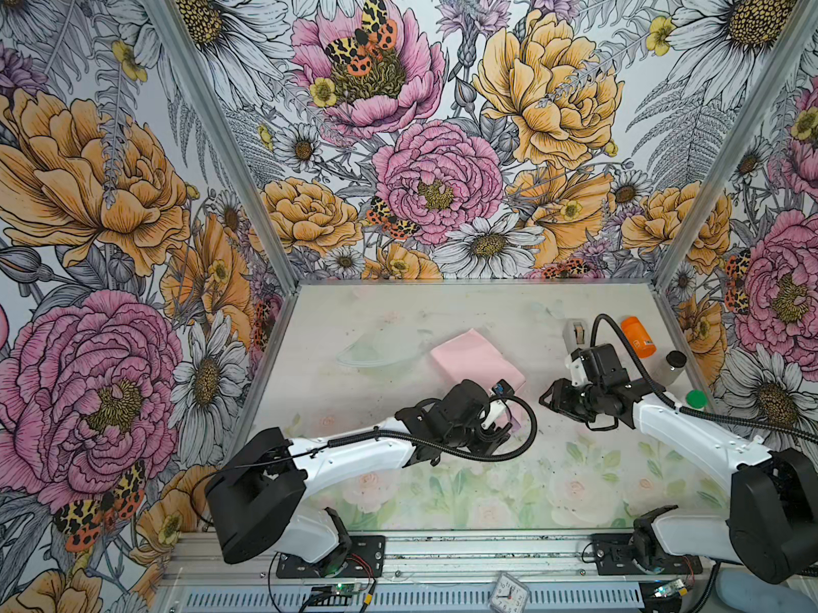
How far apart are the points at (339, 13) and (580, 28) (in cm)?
47.8
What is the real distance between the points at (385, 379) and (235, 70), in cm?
77.1
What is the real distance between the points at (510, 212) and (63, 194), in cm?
89.9
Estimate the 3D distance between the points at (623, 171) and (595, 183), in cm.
7.1
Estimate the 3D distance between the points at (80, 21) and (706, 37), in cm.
109.9
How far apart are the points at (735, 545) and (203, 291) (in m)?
1.038
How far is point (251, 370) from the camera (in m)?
1.066
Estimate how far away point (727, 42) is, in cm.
79.8
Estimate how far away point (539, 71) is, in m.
0.837
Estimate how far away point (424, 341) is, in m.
1.095
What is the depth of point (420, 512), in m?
0.812
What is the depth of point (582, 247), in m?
1.194
